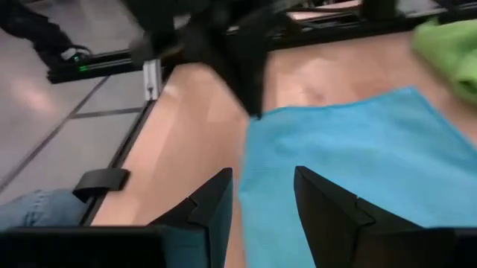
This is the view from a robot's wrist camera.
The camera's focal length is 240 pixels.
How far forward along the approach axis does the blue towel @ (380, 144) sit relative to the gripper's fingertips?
Approximately 11.9 centimeters
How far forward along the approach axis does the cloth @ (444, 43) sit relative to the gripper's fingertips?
Approximately 19.9 centimeters
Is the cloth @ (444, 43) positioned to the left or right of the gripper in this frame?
Right
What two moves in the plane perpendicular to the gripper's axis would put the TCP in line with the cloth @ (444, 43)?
Right by 22.4 centimeters; up by 5.8 centimeters
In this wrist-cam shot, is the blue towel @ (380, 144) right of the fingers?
Yes
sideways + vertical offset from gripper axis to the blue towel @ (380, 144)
Right by 12.5 centimeters; down by 3.4 centimeters
